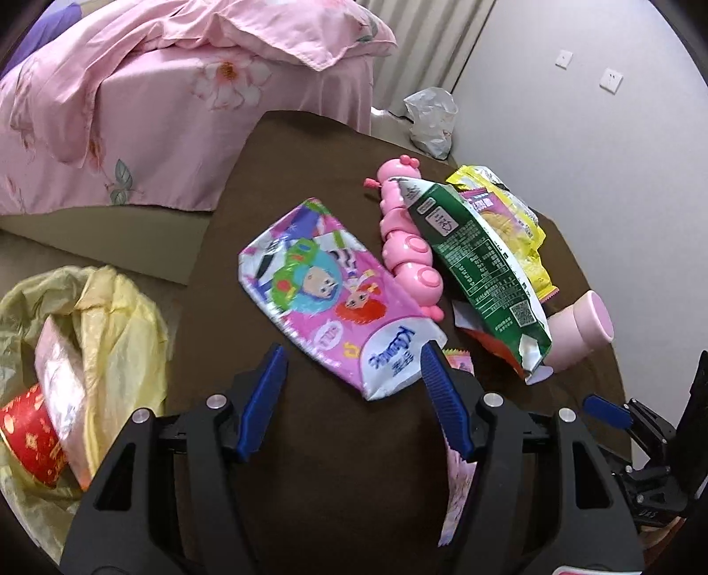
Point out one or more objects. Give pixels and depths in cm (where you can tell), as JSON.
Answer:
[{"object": "yellow trash bag", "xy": [110, 309]}, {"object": "cartoon tissue pack", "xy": [336, 301], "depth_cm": 14.0}]

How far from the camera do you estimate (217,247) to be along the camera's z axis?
0.14 metres

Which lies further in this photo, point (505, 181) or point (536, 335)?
point (505, 181)

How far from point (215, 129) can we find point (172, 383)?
0.33 m

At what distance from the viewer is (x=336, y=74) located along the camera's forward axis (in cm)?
26.0

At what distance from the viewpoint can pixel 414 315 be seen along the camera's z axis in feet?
0.47

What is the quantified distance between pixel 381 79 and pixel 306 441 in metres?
2.16

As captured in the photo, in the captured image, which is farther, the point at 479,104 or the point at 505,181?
the point at 479,104

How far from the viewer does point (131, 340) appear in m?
0.10

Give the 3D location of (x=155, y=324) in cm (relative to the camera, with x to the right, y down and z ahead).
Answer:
(-10.4, 2.2, 11.7)

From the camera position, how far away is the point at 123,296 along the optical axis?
113mm

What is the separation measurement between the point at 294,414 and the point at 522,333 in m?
0.15

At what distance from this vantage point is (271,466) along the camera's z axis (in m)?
0.10

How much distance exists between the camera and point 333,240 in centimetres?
14.7

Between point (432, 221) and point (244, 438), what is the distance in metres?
0.15

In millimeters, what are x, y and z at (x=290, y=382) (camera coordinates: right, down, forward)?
(-28, 47, 120)

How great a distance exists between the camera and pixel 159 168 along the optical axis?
1.083 ft

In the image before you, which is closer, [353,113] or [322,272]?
[322,272]
